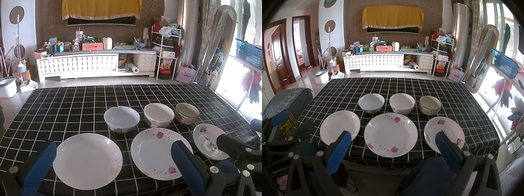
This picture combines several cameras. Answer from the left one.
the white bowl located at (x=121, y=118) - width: 12 cm
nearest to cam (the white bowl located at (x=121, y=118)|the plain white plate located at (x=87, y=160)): the plain white plate
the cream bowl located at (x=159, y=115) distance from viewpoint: 50 cm
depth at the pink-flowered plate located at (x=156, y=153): 37 cm
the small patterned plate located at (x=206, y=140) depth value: 40 cm
